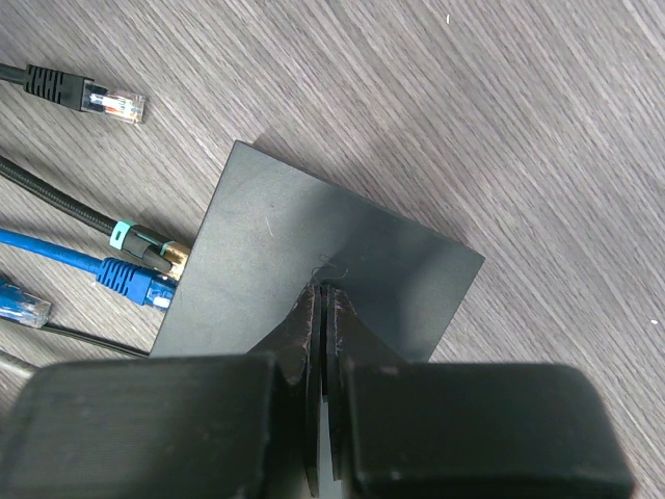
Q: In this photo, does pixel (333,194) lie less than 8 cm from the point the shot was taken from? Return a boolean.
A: false
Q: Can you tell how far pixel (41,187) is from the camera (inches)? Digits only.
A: 6.6
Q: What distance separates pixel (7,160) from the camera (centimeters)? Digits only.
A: 16.8
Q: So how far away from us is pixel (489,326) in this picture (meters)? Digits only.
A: 0.178
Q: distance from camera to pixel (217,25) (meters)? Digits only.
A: 0.157
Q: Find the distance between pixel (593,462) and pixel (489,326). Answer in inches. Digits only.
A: 6.2
